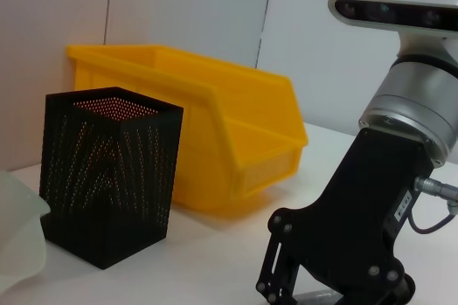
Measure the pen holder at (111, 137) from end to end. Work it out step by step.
Physical size ≈ 14.3 cm
Opposite edges: (99, 266), (116, 87)
Apparent size = √((116 - 99)² + (266 - 87)²) = 180 px
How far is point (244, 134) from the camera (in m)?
0.577
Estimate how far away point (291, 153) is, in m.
0.529
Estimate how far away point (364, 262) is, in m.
0.270
